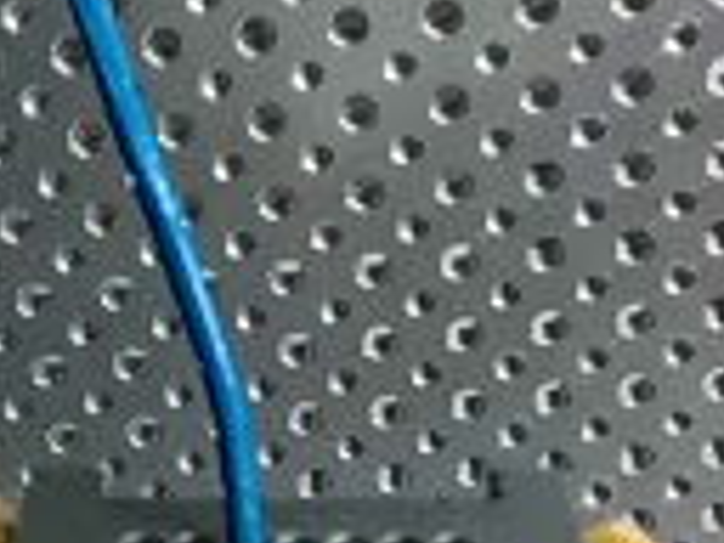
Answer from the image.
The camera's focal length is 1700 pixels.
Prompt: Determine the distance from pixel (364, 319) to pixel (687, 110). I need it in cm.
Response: about 8.8 centimeters

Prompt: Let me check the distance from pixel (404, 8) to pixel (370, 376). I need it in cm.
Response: about 9.3 centimeters

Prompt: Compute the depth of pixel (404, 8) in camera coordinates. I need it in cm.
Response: about 36.4 centimeters

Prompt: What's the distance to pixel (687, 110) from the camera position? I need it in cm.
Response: about 38.1 centimeters

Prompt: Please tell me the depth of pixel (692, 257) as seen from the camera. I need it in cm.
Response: about 39.5 centimeters

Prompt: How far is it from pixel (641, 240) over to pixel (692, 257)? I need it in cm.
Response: about 1.2 centimeters

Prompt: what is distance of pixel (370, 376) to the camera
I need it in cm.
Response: about 41.0 centimeters

